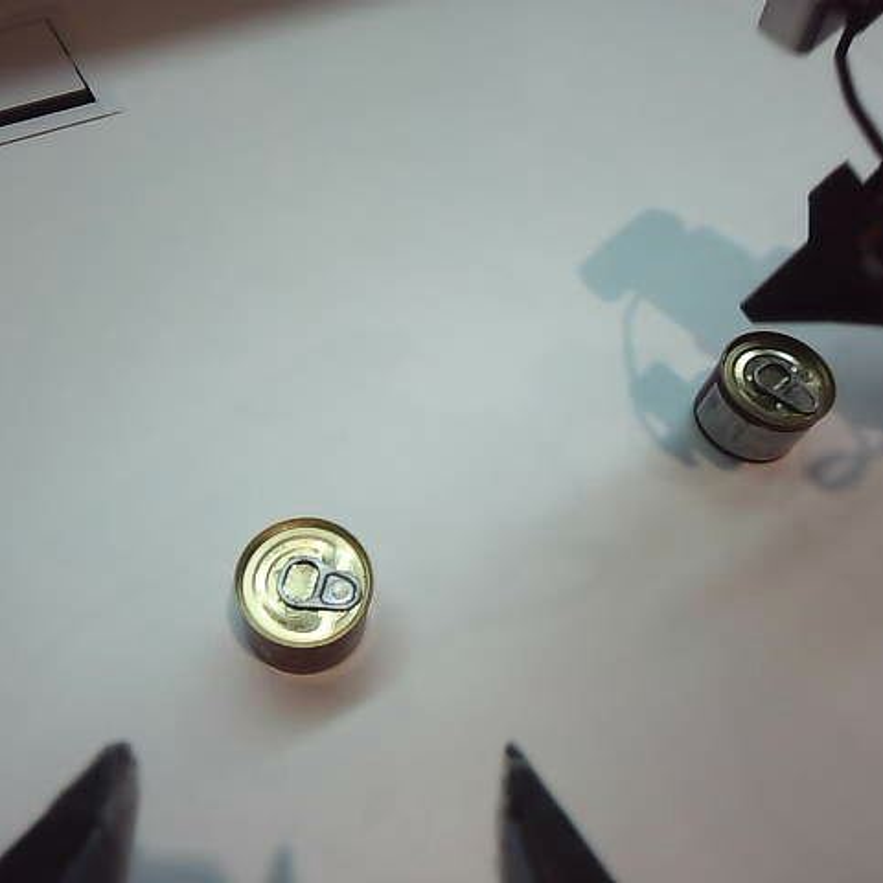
**Question:** Align with the carried can at (768,390): left or right?
**Answer:** right

**Question:** Along the approach axis only, how far from the fingertips to the carried can at (768,390) in cm? Leave out the unit.
**Answer:** 29.4

